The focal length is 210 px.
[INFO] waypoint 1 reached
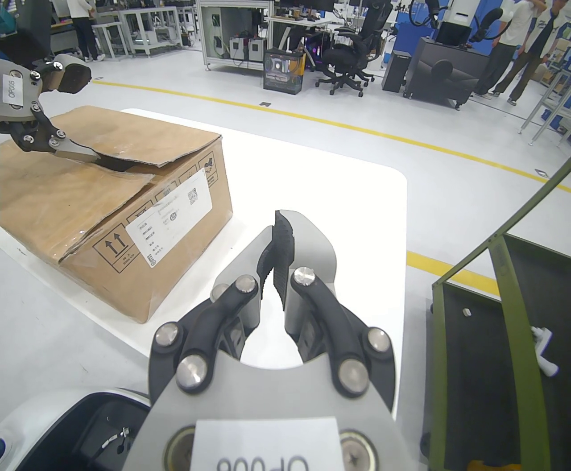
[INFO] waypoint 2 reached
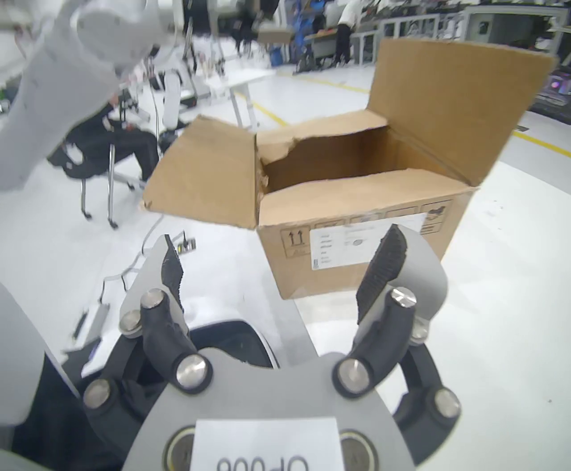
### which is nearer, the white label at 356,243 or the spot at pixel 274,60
The white label at 356,243 is nearer.

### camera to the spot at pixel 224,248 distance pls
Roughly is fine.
132 centimetres.

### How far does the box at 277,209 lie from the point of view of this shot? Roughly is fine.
Approximately 25 centimetres.

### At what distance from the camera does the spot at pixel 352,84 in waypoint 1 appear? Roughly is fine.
I'd estimate 295 centimetres.

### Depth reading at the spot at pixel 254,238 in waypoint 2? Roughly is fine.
Approximately 134 centimetres.

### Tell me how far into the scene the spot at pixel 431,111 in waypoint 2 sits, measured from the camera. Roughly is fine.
Estimated at 27 centimetres.

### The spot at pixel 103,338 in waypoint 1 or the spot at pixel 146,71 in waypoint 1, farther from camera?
The more distant is the spot at pixel 146,71 in waypoint 1.

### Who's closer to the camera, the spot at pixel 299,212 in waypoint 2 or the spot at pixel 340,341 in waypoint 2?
That's the spot at pixel 299,212 in waypoint 2.

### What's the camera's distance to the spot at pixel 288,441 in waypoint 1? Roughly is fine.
5 centimetres or so.

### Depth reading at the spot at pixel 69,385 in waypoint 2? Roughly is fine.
It's 47 centimetres away.

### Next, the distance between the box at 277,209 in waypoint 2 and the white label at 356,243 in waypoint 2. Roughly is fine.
Close to 10 centimetres.

